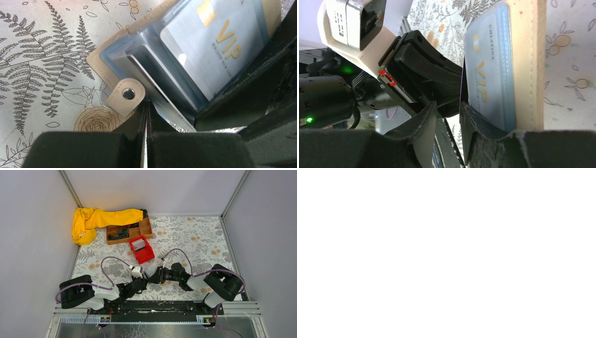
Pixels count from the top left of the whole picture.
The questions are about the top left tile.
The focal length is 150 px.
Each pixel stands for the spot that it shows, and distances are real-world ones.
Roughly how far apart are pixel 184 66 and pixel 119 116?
0.088 metres

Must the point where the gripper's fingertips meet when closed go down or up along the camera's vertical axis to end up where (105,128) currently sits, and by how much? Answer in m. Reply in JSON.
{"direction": "down", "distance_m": 0.021}

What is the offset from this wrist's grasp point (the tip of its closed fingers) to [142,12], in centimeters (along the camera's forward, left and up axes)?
(1.8, 0.5, 10.1)

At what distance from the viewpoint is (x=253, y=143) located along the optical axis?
0.072 metres

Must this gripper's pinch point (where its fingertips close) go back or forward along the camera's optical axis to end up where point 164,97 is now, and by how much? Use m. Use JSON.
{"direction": "back", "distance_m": 0.048}

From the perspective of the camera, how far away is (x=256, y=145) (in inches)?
2.84

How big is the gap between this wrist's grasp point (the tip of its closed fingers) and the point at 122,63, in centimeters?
5.5

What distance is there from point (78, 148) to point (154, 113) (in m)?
0.079

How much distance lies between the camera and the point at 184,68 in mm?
83

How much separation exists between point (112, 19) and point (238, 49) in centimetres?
11.9

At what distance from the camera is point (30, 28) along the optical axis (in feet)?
0.405

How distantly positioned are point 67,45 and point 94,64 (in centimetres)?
2.9

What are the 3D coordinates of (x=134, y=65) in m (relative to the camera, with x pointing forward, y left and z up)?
(0.095, 0.009, 0.013)

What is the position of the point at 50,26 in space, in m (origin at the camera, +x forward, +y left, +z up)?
(0.130, 0.086, 0.052)

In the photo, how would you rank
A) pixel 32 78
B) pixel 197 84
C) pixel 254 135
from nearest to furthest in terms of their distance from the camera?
pixel 254 135 < pixel 197 84 < pixel 32 78

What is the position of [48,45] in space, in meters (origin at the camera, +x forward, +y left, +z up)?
(0.128, 0.087, 0.035)

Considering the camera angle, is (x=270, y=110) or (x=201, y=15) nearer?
(x=201, y=15)

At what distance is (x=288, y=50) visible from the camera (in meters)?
0.088

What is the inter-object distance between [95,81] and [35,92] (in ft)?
0.154

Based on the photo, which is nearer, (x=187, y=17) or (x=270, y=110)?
(x=187, y=17)

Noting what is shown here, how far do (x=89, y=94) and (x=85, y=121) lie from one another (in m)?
0.024

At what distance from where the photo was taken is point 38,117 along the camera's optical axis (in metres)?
0.119

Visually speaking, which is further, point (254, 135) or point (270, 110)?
point (270, 110)

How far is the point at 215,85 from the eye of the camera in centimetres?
9.9

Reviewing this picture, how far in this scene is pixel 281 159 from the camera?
0.077 meters

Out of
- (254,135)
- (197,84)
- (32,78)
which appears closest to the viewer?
(254,135)

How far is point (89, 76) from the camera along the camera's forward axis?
0.453 ft
